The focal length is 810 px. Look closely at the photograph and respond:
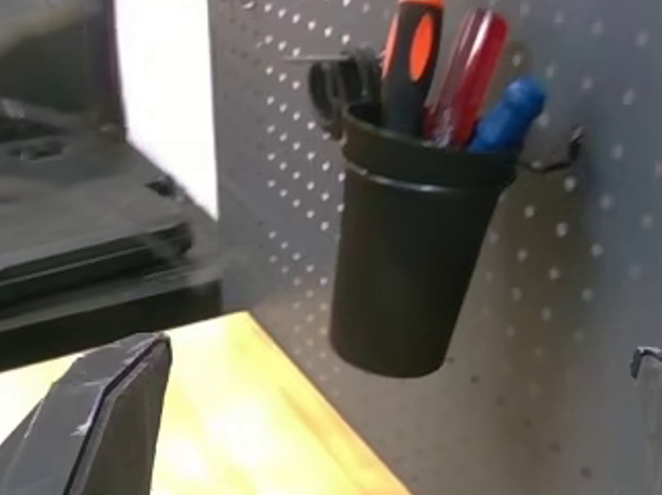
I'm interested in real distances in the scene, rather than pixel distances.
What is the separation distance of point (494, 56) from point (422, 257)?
0.108m

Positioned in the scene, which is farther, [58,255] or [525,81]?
[58,255]

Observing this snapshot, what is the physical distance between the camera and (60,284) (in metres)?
1.078

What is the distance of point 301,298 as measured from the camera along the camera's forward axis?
2.350 ft

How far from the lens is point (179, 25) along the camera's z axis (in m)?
1.177

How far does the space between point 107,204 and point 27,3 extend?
3.152 feet

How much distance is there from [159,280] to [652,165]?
34.01 inches

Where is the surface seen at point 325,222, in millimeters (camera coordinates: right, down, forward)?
(-4, -18, 643)

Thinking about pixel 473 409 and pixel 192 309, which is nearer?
pixel 473 409

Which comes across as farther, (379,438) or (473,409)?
(379,438)

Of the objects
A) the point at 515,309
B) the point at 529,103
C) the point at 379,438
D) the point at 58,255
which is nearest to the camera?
the point at 529,103

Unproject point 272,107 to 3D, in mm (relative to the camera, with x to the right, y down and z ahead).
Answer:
(-48, -114, 688)

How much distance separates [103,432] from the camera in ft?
0.317

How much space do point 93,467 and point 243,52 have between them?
656 millimetres

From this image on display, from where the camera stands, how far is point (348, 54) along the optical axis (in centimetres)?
49.8

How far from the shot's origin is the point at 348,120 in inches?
14.05

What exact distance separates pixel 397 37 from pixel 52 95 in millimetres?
1421

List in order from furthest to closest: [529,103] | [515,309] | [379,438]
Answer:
1. [379,438]
2. [515,309]
3. [529,103]

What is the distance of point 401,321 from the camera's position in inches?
14.84

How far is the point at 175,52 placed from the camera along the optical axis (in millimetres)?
1243

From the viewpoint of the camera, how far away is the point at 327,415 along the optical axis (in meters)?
0.689

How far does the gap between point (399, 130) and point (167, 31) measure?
0.922m

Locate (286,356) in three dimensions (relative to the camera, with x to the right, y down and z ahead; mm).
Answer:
(-42, 104, 773)
